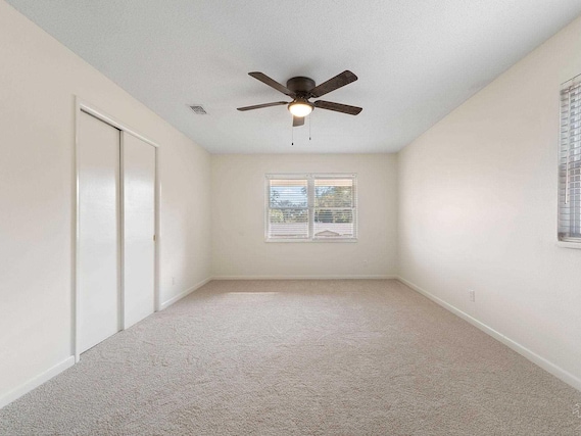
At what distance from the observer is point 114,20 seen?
77.7 inches

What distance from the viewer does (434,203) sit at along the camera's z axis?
3943 millimetres

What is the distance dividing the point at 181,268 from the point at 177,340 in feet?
5.67

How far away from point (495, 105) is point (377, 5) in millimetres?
1678

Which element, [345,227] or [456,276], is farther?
[345,227]

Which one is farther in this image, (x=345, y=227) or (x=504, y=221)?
(x=345, y=227)

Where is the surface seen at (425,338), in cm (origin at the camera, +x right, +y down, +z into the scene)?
(132, 118, 267)

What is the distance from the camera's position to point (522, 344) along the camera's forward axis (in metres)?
2.28

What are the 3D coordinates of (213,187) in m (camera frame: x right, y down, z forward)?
(-1.50, -0.61, 5.63)

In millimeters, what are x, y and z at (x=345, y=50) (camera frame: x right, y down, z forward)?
(442, -1324, 2196)

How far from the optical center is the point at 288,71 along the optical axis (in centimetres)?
253

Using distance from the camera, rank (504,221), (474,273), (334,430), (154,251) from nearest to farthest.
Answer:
(334,430)
(504,221)
(474,273)
(154,251)

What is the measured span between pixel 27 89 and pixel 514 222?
3904 mm

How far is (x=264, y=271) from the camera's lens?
18.2ft

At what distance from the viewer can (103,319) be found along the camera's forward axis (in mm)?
2811

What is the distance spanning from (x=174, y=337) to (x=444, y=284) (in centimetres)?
332

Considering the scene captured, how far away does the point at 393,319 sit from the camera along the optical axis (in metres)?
3.22

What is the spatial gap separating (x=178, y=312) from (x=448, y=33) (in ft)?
13.0

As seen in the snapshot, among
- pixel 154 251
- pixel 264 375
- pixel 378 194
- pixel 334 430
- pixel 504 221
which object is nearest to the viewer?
pixel 334 430

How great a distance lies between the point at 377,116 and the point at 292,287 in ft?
9.94

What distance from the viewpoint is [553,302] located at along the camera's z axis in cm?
199

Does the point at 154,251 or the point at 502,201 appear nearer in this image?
the point at 502,201

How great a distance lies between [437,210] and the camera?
12.6 feet
